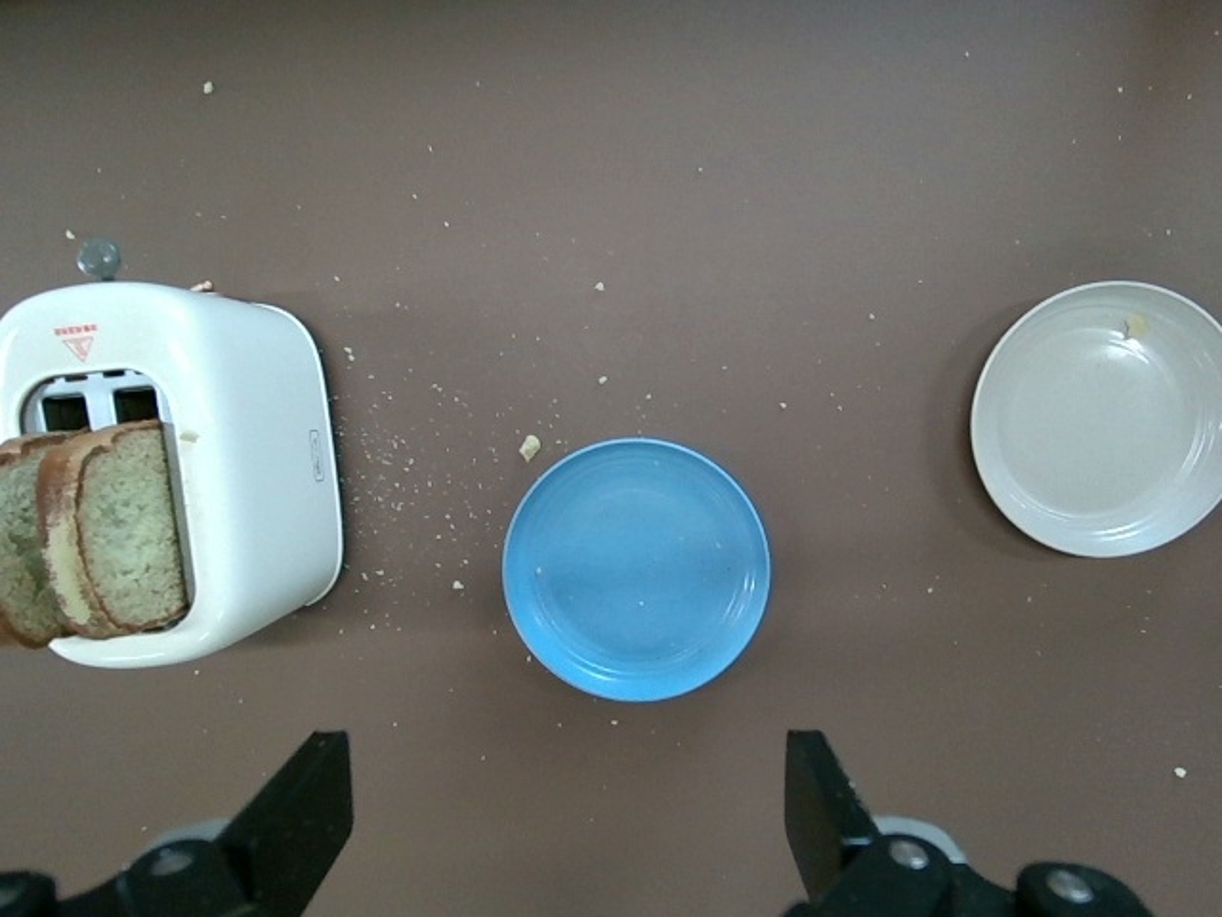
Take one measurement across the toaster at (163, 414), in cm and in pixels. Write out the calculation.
True size ≈ 21.3 cm
Edge pixels: (144, 283), (198, 656)
Apparent size = √((198 - 144)² + (656 - 283)²) = 377 px
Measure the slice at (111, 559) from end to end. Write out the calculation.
True size ≈ 10.5 cm
Edge pixels: (94, 432), (122, 632)
Apparent size = √((122 - 94)² + (632 - 432)²) = 202 px
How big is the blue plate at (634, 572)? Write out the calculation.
True size ≈ 19.7 cm
Edge pixels: (503, 570), (768, 570)
Apparent size = 768 - 503 = 265 px
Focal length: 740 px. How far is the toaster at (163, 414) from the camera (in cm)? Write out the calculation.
Depth = focal length · true size / apparent size = 740 · 21.3 / 377 = 41.8 cm
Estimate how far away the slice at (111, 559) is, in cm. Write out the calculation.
Depth = focal length · true size / apparent size = 740 · 10.5 / 202 = 38.5 cm
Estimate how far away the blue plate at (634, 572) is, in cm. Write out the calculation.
Depth = focal length · true size / apparent size = 740 · 19.7 / 265 = 55.0 cm
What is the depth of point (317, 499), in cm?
52.4
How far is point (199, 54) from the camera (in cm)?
54.9
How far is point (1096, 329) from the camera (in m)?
0.535
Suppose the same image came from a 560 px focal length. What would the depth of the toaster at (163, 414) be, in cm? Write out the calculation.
Depth = focal length · true size / apparent size = 560 · 21.3 / 377 = 31.6 cm
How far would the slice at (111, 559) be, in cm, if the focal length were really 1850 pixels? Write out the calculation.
Depth = focal length · true size / apparent size = 1850 · 10.5 / 202 = 96.2 cm
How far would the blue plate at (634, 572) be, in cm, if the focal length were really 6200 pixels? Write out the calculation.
Depth = focal length · true size / apparent size = 6200 · 19.7 / 265 = 460.9 cm
